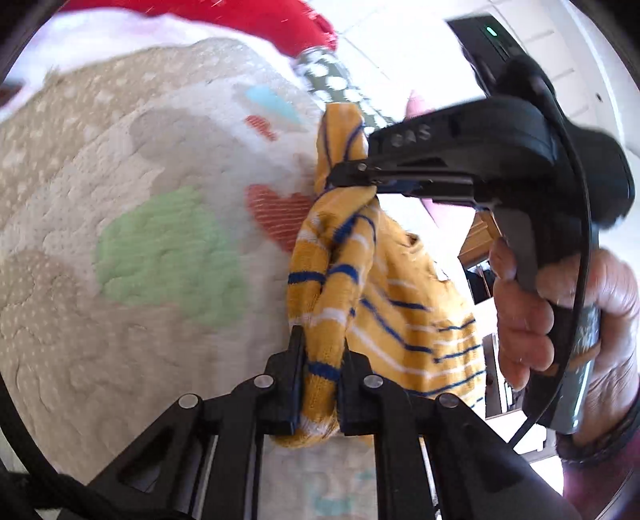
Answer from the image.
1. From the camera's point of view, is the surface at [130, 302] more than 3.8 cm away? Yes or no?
yes
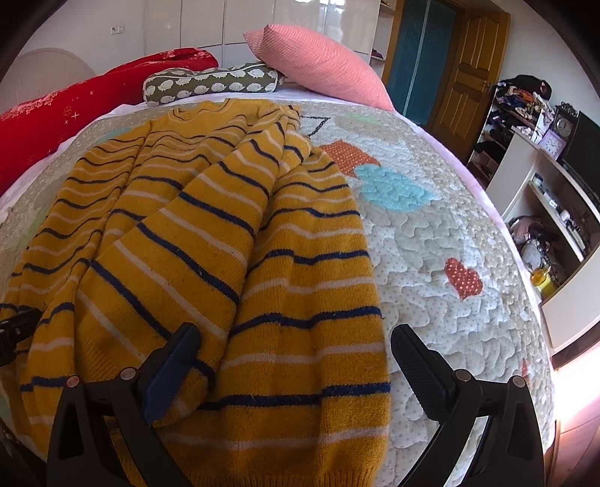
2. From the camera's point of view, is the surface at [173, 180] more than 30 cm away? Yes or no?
no
